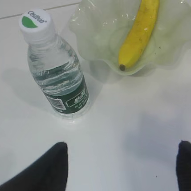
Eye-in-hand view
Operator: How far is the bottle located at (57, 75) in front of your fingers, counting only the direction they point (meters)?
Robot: 0.144 meters in the pointing direction.
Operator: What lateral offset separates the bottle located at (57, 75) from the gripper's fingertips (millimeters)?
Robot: Maybe 73 millimeters left.
